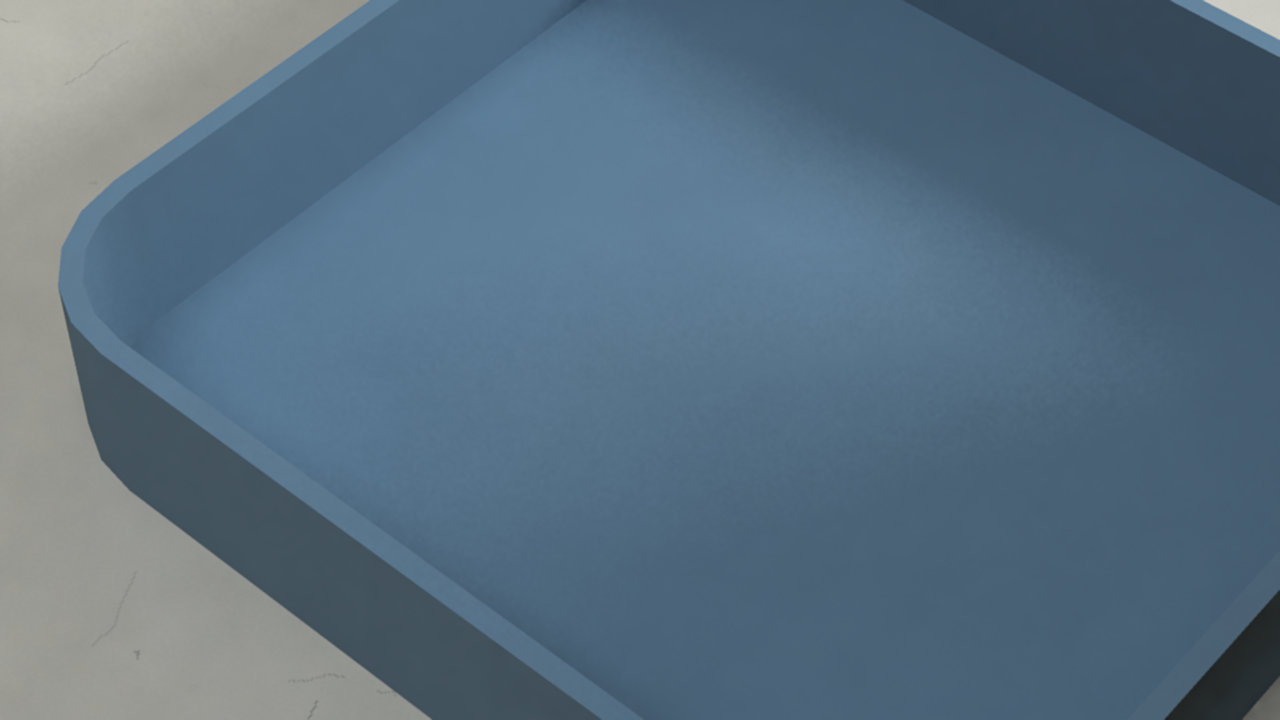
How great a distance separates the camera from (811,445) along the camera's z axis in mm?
742

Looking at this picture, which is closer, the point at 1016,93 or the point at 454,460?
the point at 454,460

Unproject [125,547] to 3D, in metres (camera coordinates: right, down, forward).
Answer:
(-0.135, 0.049, 0.721)

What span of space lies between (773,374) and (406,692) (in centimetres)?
14.3

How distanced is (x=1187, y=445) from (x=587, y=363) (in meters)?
0.165

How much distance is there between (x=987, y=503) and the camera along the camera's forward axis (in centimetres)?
72.9

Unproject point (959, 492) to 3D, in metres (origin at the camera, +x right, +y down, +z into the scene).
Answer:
(0.085, 0.035, 0.731)

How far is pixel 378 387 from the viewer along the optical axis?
2.476ft

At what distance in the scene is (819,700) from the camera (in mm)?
687

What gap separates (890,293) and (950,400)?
0.139ft

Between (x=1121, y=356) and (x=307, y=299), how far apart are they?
22.8cm

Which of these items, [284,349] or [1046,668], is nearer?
[1046,668]

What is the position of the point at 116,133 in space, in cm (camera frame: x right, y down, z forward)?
(-15.7, -6.8, 82.5)

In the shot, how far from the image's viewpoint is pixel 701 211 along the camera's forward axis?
801mm

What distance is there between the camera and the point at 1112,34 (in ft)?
2.655

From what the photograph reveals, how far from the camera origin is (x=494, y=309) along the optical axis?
0.774 metres

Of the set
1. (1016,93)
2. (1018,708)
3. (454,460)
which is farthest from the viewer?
(1016,93)

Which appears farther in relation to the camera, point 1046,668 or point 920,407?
point 920,407

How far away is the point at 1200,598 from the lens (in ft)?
2.325

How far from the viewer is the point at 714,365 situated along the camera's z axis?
2.496 feet

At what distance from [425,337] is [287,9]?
0.150 meters

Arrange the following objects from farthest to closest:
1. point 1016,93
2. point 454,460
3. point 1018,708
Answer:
point 1016,93, point 454,460, point 1018,708

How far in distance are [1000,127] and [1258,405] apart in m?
0.125
